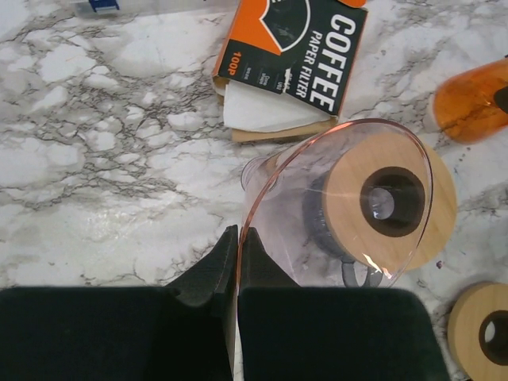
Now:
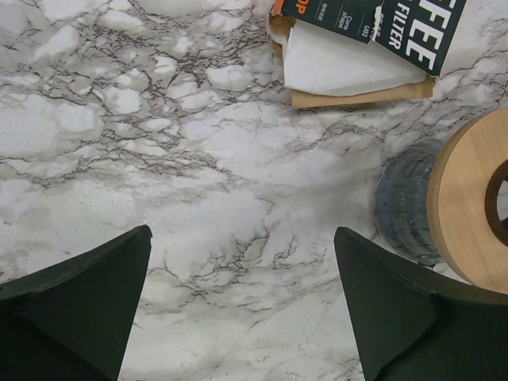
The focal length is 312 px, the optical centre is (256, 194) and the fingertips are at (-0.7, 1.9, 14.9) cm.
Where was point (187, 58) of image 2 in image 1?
[152, 107]
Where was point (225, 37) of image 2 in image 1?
[182, 91]
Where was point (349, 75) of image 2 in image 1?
[272, 116]
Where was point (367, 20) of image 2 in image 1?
[280, 78]
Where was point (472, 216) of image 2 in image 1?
[352, 211]
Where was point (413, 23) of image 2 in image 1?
[314, 79]
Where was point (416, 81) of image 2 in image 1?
[324, 119]
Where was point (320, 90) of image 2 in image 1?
[252, 128]
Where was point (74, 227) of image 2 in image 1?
[58, 242]
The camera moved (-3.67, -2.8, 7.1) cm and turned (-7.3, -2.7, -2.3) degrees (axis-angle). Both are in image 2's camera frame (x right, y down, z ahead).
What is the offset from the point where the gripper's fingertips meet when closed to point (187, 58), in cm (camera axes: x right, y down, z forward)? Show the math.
In image 1: (152, 107)
Lens distortion: small
Corrected for the turn = (152, 107) rotated by (7.3, 2.7, 2.3) degrees = (168, 60)
Parallax in x = 168 - 187 = -19 px
Pixels from centre = 168 - 256 = -88 px
Depth = (focal length * move right - pixels from centre * move ahead) / parallax = (312 * (-3.67) - (-88) * 7.1) / (-19) = (-1145.04 - (-624.8)) / (-19) = -520.24 / (-19) = 27.4 cm
Right of the camera = (x - centre x) * depth / focal length = (187 - 256) * 27.4 / 312 = -6.1 cm
Down from the camera = (y - centre y) * depth / focal length = (58 - 194) * 27.4 / 312 = -11.9 cm
From the fingertips = (right, down, depth) - fingertips = (-6.1, -11.9, 27.4) - (-0.7, 1.9, 14.9) = (-5.4, -13.8, 12.5) cm
Between the fingers? no
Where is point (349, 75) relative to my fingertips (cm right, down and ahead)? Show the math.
In image 1: (272, 116)
Lens distortion: small
Corrected for the turn = (272, 116) rotated by (7.3, 2.7, 2.3) degrees = (292, 73)
Parallax in x = 292 - 349 = -57 px
Pixels from centre = 292 - 256 = 36 px
Depth = (focal length * move right - pixels from centre * move ahead) / parallax = (312 * (-3.67) - 36 * 7.1) / (-57) = (-1145.04 - 255.6) / (-57) = -1400.64 / (-57) = 24.6 cm
Right of the camera = (x - centre x) * depth / focal length = (349 - 256) * 24.6 / 312 = 7.3 cm
Down from the camera = (y - centre y) * depth / focal length = (75 - 194) * 24.6 / 312 = -9.4 cm
From the fingertips = (right, down, depth) - fingertips = (7.3, -9.4, 24.6) - (-0.7, 1.9, 14.9) = (8.0, -11.3, 9.7) cm
Between the fingers? no
